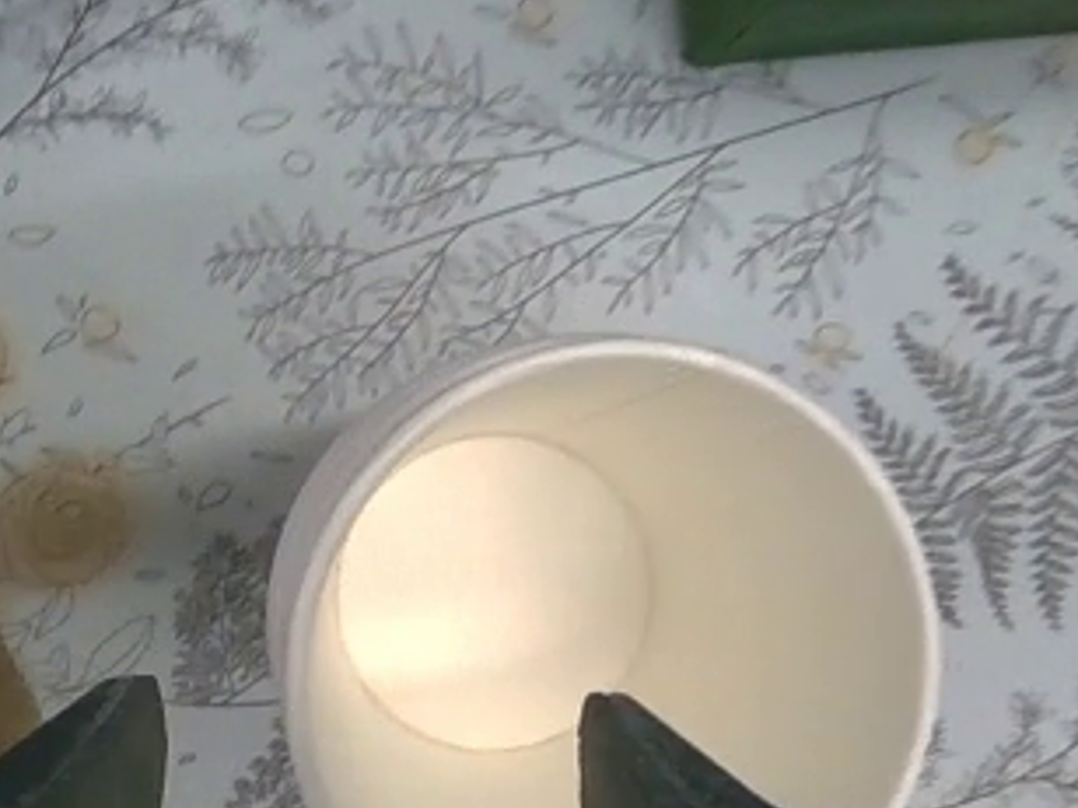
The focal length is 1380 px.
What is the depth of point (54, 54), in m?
0.290
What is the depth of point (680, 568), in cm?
24.2
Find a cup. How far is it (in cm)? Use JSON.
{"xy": [565, 522], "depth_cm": 25.8}
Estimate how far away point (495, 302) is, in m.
0.305
